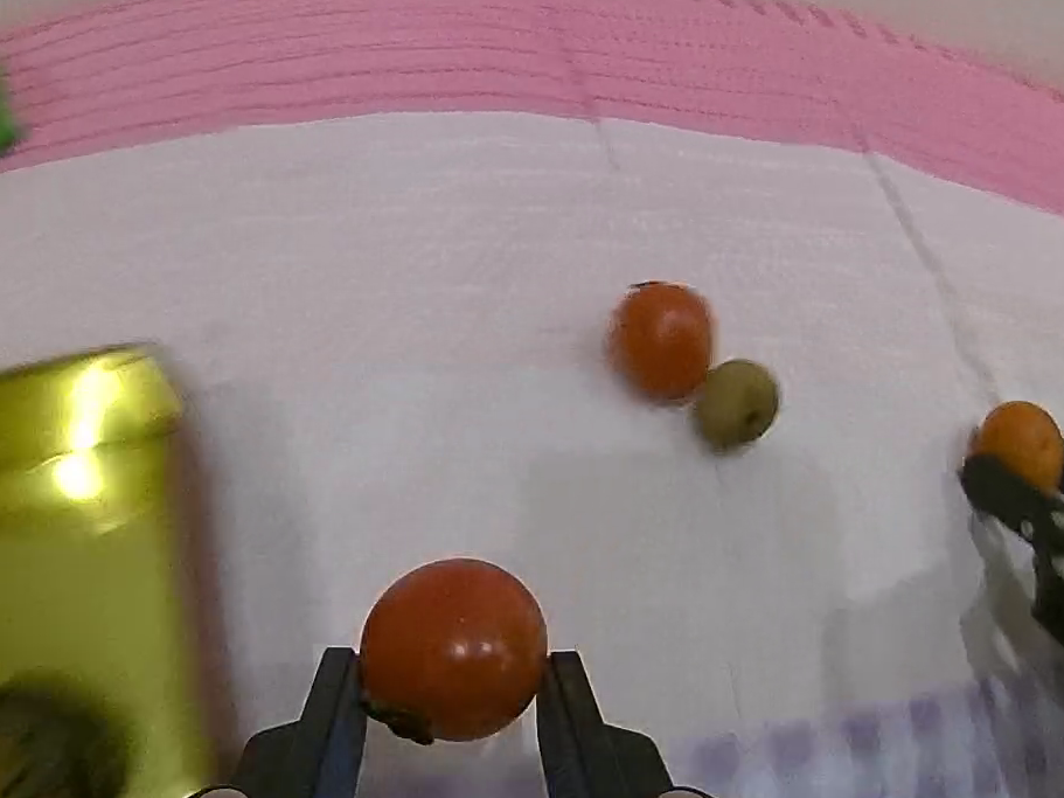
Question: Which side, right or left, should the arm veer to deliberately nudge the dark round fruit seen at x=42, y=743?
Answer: left

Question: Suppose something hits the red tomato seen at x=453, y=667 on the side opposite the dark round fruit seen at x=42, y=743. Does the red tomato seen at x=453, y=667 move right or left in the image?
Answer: left

